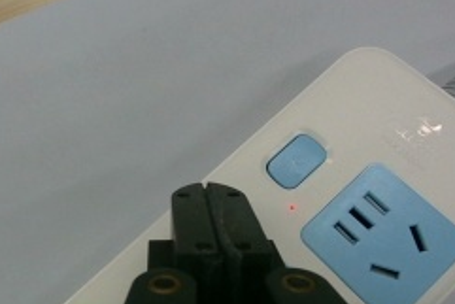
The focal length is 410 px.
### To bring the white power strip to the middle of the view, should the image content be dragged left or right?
left

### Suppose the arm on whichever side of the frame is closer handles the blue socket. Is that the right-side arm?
yes

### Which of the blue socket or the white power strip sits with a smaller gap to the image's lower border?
the blue socket

